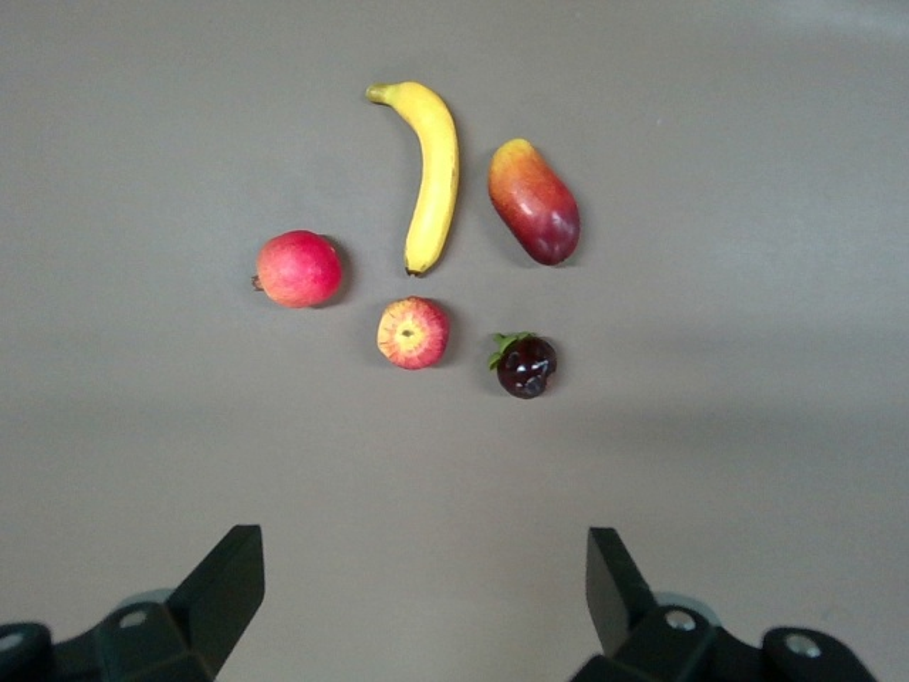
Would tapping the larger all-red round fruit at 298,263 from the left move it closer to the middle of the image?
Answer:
Yes.
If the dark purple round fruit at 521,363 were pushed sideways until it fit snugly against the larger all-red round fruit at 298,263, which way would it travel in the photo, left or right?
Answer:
Left.
